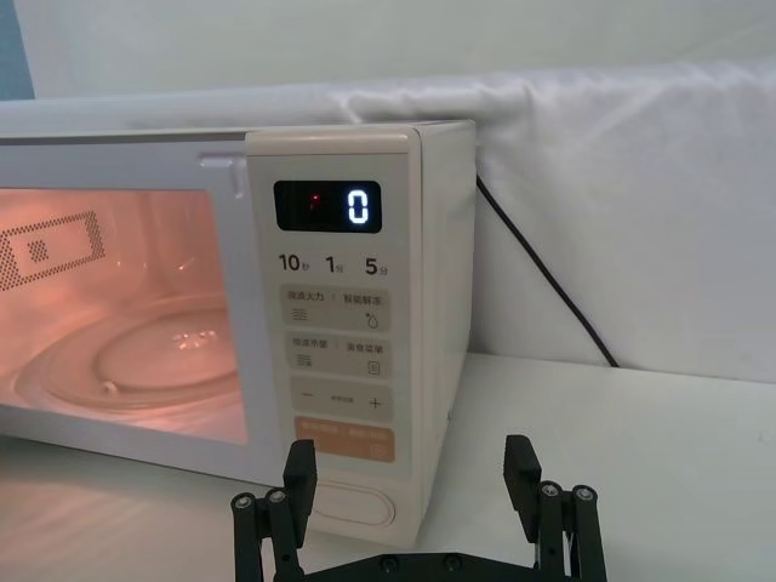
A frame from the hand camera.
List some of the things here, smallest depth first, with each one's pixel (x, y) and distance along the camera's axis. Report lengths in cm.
- white cloth: [649, 194]; 44.2 cm
- glass turntable plate: [177, 351]; 45.6 cm
- white microwave oven: [211, 302]; 57.8 cm

